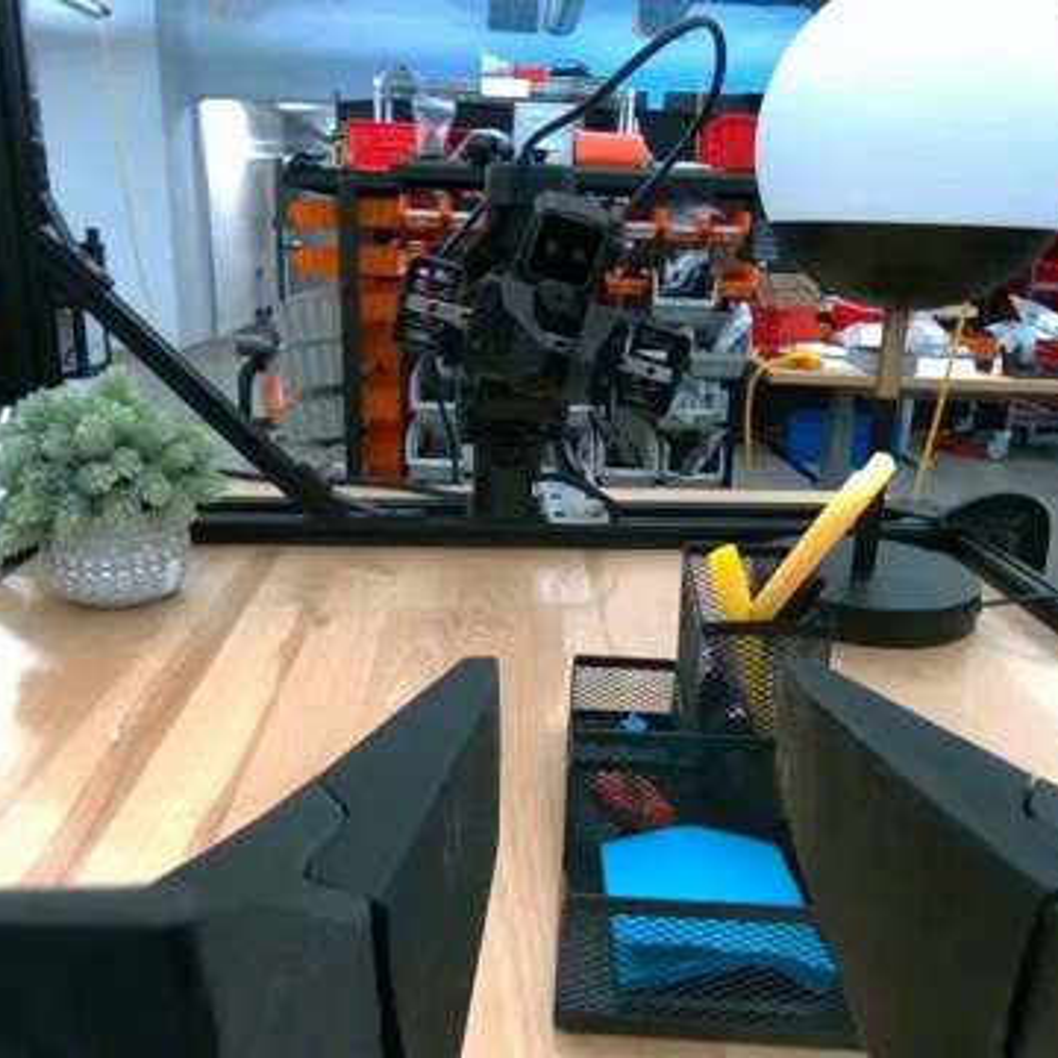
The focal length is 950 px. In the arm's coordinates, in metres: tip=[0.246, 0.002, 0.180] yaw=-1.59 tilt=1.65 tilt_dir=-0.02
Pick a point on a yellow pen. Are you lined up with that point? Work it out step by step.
Yellow pen: pixel (818, 542)
Spot straight below the gripper: below the image
Gap right in the image ≈ 0.089 m
Gap up in the image ≈ 0.224 m
Image right, in the arm's axes = (cos(yaw), sin(yaw)) = (cos(-1.59), sin(-1.59)) = (-0.019, -1.000)
Image up, in the arm's axes = (-sin(yaw), cos(yaw)) = (1.000, -0.019)
Move = gap right × image right + gap up × image up = 0.089 × (-0.019, -1.000) + 0.224 × (1.000, -0.019) = (0.222, -0.093) m
New position = tip + move = (0.246, 0.002) + (0.222, -0.093) = (0.468, -0.091) m
Length of the move = √(0.222² + (-0.093)²) = 0.241 m
Lined up (within 0.02 m)? 0.241 ≥ 0.02, so no
